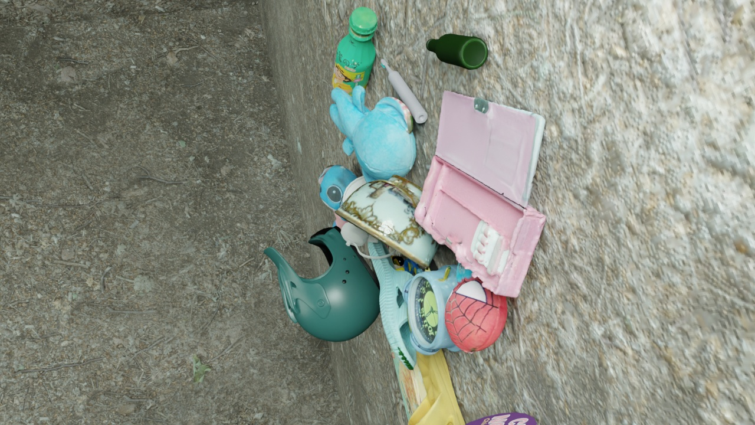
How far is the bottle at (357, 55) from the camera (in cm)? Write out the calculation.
Edges: (363, 6), (349, 93)
Actual span across the view ≈ 15.5 cm
Apparent span = √((363 − 349)² + (93 − 6)²) = 88 px
Focal length ≈ 540 px
Distance from the camera = focal length × actual span ÷ apparent span = 540 × 15.5 ÷ 88 = 95.1 cm
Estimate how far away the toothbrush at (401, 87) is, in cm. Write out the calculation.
Edges: (382, 58), (424, 122)
Actual span across the view ≈ 11.7 cm
Apparent span = √((424 − 382)² + (122 − 58)²) = 77 px
Distance from the camera = focal length × actual span ÷ apparent span = 540 × 11.7 ÷ 77 = 82.1 cm
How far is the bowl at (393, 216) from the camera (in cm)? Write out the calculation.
Edges: (346, 197), (436, 253)
Actual span across the view ≈ 15.1 cm
Apparent span = √((436 − 346)² + (253 − 197)²) = 106 px
Distance from the camera = focal length × actual span ÷ apparent span = 540 × 15.1 ÷ 106 = 76.9 cm
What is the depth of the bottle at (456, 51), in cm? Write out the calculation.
Edges: (427, 41), (487, 59)
Actual span across the view ≈ 6.9 cm
Apparent span = √((487 − 427)² + (59 − 41)²) = 63 px
Distance from the camera = focal length × actual span ÷ apparent span = 540 × 6.9 ÷ 63 = 59.1 cm
